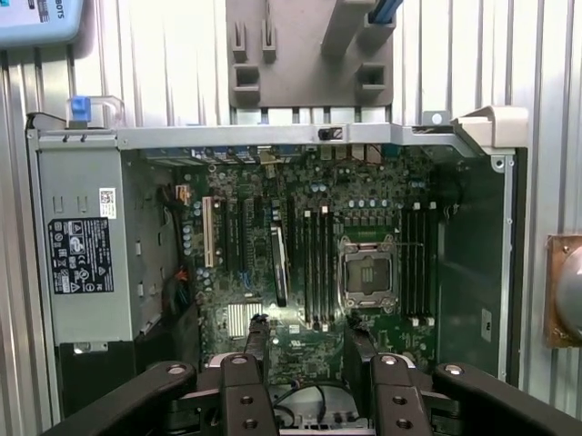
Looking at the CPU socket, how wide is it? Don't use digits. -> Seven centimetres
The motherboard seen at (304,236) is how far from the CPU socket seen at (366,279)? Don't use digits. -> Ten centimetres
